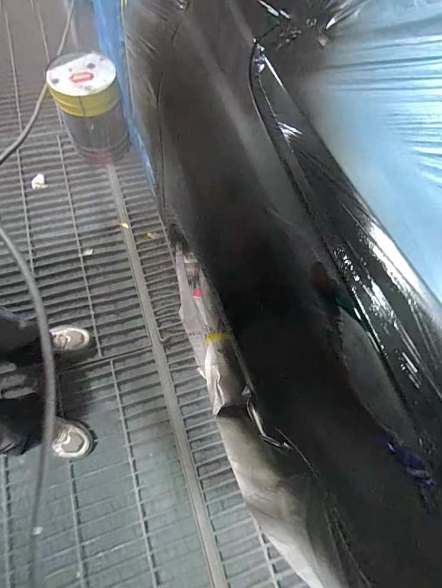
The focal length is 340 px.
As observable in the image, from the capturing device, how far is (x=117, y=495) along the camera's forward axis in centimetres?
101.6

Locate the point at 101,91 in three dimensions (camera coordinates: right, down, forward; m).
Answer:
(-0.438, -0.744, 1.231)

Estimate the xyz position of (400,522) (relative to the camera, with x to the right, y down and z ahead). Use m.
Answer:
(0.217, 0.277, 0.407)

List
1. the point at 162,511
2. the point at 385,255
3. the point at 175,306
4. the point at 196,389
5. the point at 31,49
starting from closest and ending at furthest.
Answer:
the point at 385,255
the point at 162,511
the point at 196,389
the point at 175,306
the point at 31,49

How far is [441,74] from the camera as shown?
1.584 ft

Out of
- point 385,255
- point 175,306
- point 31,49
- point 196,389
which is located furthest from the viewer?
point 31,49

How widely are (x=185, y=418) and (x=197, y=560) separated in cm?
39.2

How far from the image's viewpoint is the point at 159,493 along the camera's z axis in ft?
3.398

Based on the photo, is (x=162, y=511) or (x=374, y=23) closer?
(x=374, y=23)

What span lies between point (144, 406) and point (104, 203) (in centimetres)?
87.1

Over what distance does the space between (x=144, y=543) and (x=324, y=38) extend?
1.249 meters

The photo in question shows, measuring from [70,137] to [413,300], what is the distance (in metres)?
1.583

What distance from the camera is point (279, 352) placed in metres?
0.563

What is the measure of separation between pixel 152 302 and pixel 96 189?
587 millimetres

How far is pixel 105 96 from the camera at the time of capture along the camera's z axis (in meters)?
1.227

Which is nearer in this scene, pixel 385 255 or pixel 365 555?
pixel 385 255

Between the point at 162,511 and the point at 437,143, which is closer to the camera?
the point at 437,143

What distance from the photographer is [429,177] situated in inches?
17.22

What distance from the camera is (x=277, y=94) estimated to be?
0.457 metres

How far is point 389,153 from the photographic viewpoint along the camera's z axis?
441 mm

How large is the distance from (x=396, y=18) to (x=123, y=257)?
113.3cm

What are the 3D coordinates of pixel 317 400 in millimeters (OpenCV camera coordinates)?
(144, 160, 504)

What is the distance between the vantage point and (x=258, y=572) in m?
0.954
